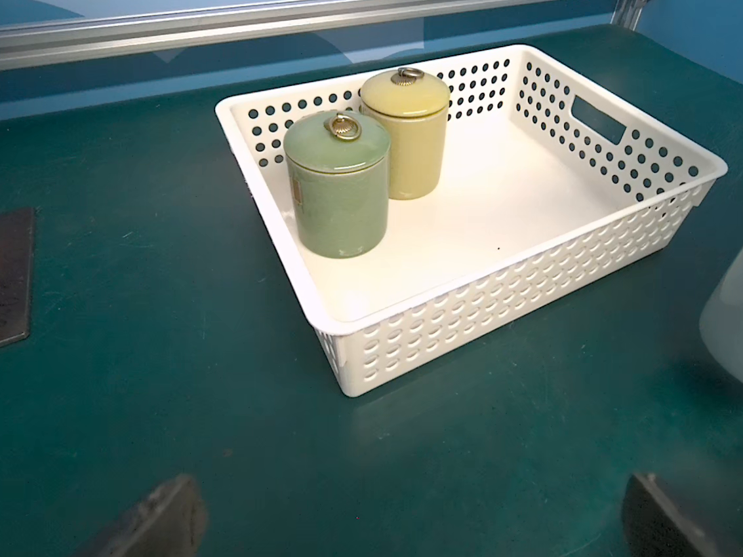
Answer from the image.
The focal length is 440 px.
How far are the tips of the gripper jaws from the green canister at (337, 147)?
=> 23.9 cm
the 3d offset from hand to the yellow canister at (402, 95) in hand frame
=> left by 1.0 cm, up by 1.8 cm, forward by 30.1 cm
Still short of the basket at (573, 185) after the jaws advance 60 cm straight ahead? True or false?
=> false
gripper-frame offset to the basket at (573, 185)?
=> right by 15.2 cm, down by 6.8 cm, forward by 33.3 cm
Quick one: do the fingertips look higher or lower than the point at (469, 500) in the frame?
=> higher
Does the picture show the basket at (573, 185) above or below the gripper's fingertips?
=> above
